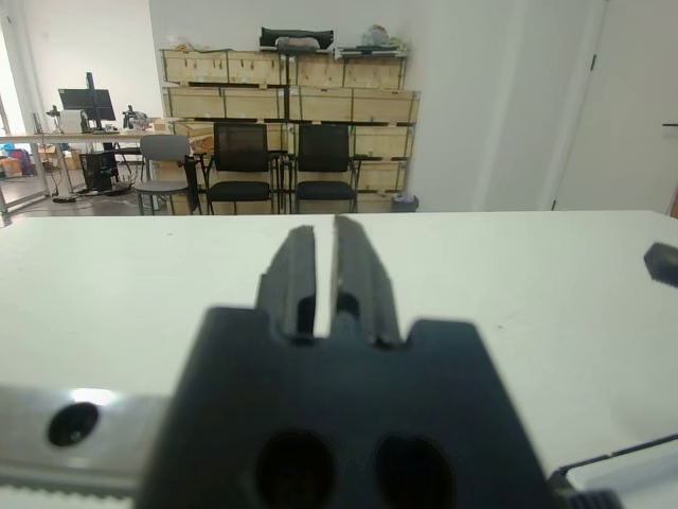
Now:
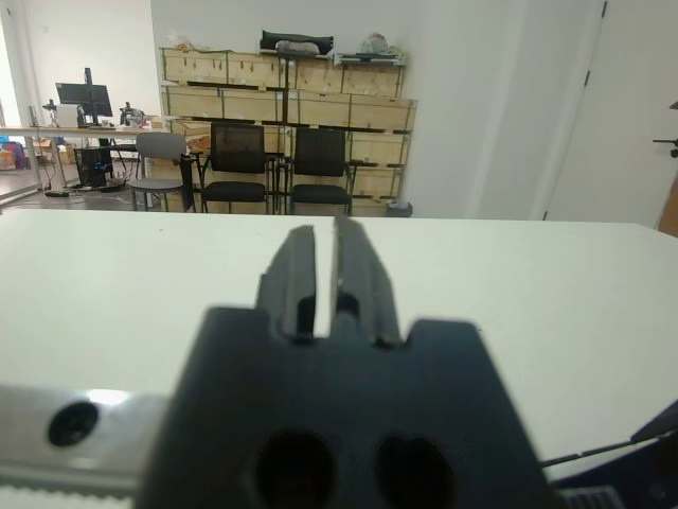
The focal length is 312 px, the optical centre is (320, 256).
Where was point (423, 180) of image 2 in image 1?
[428, 173]
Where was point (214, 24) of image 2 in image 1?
[213, 24]
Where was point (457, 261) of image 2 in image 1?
[468, 256]
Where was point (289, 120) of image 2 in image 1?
[291, 117]
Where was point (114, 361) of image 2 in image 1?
[129, 369]
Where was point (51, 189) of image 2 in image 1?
[58, 195]
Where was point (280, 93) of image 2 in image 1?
[281, 90]
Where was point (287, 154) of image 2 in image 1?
[290, 151]
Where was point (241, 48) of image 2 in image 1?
[240, 46]
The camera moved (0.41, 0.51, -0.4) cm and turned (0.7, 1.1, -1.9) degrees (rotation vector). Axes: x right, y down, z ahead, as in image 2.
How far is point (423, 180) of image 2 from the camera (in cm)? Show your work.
Match in image 1: (428, 173)
Lens distortion: small
Without the rotation = (428, 173) rotated by (-0.7, -1.1, 1.9) degrees = (424, 181)
Shift in x = 424 - 423 = 1 px, too small to triangulate
Depth by eye ≈ 276.0 cm
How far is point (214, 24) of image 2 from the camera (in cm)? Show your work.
Match in image 1: (213, 24)
Lens distortion: small
Without the rotation = (213, 24) rotated by (-0.7, -1.1, 1.9) degrees = (215, 25)
Shift in x = 215 - 214 = 1 px, too small to triangulate
Depth by eye ≈ 272.1 cm
